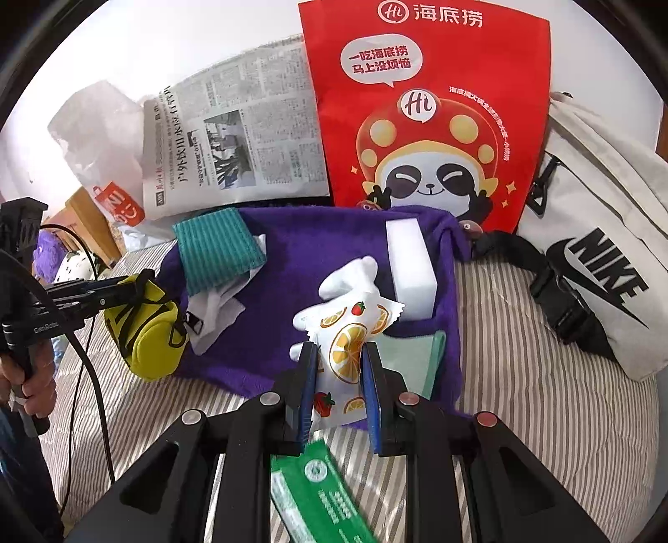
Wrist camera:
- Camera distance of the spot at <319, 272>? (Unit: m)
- Relative to the camera, the spot at <319, 272> sits at a depth of 0.270 m.
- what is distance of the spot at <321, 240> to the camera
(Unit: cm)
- Relative to the camera, the spot at <321, 240> sits at a depth of 30.0 cm.
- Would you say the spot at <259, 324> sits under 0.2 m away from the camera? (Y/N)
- N
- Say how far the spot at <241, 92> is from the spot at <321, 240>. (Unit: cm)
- The 3D distance between the spot at <241, 92> and the spot at <321, 240> comes to 20.4 cm.
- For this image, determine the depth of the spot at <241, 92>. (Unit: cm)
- The camera is separated from the spot at <241, 92> by 21.1 cm.
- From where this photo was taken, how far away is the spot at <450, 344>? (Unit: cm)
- The distance between the lens and the spot at <450, 344> is 16.8 cm.
